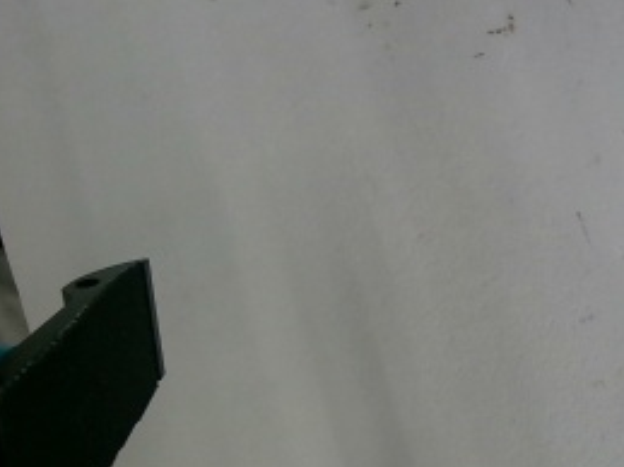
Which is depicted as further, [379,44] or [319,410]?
[379,44]

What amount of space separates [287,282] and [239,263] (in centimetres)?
2.2

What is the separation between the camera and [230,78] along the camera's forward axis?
23.9 centimetres

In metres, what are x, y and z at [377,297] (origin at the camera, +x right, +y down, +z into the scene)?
(0.028, 0.027, 0.222)

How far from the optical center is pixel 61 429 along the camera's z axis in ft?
0.228

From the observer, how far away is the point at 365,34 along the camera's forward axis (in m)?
0.239

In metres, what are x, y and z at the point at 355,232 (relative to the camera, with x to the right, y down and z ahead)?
(0.019, 0.000, 0.227)

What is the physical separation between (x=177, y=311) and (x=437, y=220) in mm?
118

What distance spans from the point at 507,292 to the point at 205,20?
0.182m

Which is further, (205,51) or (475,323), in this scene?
(205,51)

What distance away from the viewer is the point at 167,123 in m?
0.238

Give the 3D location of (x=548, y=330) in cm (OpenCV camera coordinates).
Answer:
(10.1, 4.2, 21.7)

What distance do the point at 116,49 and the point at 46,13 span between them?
0.122 feet

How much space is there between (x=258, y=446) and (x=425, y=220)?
4.66 inches

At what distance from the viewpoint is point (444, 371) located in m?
0.217

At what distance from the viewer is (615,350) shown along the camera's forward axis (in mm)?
215

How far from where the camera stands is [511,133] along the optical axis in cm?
23.0

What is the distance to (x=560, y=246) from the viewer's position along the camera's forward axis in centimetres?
22.2

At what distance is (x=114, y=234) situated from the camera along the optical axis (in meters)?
0.232

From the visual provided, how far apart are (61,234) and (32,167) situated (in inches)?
1.31
